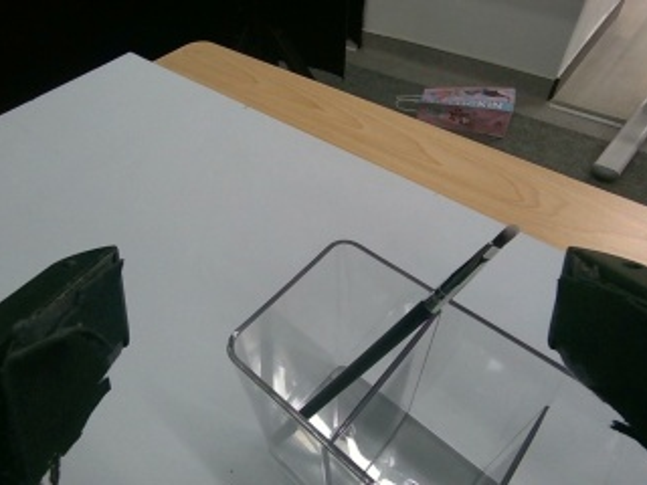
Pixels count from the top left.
Query: Please identify which of the spot at pixel x=251, y=322 and the spot at pixel x=397, y=461 is nearest the camera. Return JSON.
Result: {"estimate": "spot at pixel x=251, y=322"}
Query: i need the depth for the spot at pixel x=563, y=104
In millimetres, please. Return JSON.
Result: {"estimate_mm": 1544}
Query: Does the spot at pixel x=550, y=425 appear closer to the camera than the spot at pixel x=336, y=98 in this picture? Return JSON.
Result: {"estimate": true}
Query: Say the depth of the spot at pixel x=607, y=152. In millimetres, please. Return JSON.
Result: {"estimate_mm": 1317}
Query: How far is the spot at pixel x=310, y=116 from where the picture was taken in millimetres? Return JSON.
Result: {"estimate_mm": 433}
Query: Report the point-to-point distance between the spot at pixel x=607, y=152 and the spot at pixel x=550, y=425. In millimetres, please. Return JSON.
Result: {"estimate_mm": 1425}
